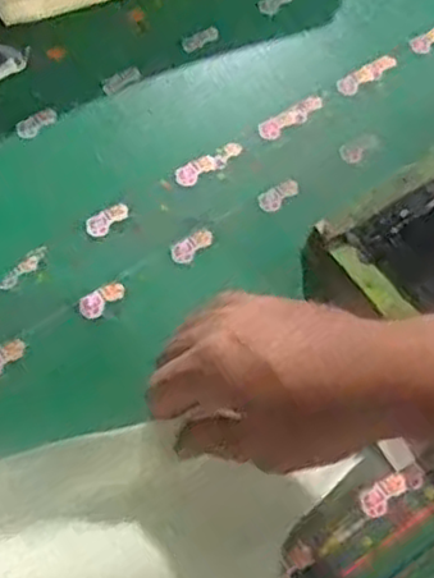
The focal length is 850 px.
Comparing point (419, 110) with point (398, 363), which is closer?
point (398, 363)

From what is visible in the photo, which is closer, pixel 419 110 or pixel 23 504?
pixel 23 504

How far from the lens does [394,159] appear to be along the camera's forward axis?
0.635m

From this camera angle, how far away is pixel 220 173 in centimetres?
62.3

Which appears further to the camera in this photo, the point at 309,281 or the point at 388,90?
the point at 388,90

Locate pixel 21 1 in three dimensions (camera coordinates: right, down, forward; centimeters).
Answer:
(-15.6, -22.9, 65.3)

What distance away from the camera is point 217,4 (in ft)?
2.274

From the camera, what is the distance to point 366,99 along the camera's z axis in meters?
0.661

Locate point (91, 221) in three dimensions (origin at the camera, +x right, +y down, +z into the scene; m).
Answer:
(-0.089, -0.048, 0.596)

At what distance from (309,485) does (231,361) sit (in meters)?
0.138

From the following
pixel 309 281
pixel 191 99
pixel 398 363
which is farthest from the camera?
pixel 191 99

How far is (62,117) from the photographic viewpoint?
0.638m

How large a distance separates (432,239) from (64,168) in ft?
0.928

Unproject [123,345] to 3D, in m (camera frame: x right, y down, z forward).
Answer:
(-0.062, 0.038, 0.567)

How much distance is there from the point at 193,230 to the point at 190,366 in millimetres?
186

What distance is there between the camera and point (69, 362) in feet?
1.837

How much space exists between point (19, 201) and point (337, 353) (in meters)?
0.290

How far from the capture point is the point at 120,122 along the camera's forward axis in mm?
640

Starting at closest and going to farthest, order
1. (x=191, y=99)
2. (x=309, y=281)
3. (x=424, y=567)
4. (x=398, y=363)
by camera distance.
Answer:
(x=398, y=363) → (x=424, y=567) → (x=309, y=281) → (x=191, y=99)

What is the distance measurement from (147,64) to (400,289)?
0.884ft

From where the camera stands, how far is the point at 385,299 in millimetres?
555

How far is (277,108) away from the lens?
0.659 m

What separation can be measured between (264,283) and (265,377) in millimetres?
173
